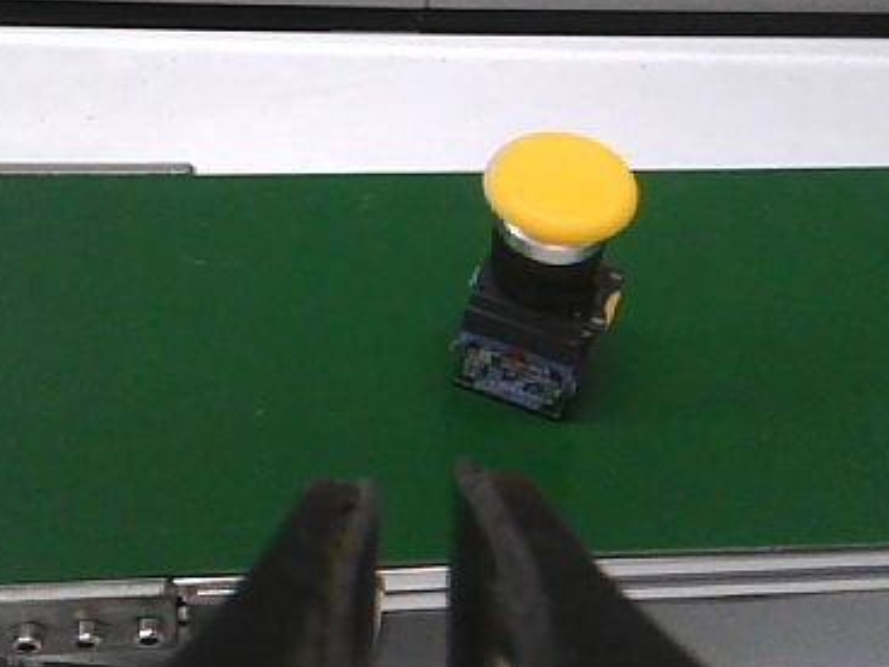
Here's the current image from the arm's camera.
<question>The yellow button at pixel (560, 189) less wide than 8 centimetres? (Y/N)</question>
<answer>Y</answer>
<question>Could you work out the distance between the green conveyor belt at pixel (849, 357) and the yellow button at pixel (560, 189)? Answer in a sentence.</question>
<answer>Between the green conveyor belt at pixel (849, 357) and the yellow button at pixel (560, 189), the distance is 12.6 centimetres.</answer>
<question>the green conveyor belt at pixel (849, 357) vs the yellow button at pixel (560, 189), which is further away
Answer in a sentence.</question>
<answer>Comparing how far the green conveyor belt at pixel (849, 357) and the yellow button at pixel (560, 189) are from the camera, the farther is the green conveyor belt.</answer>
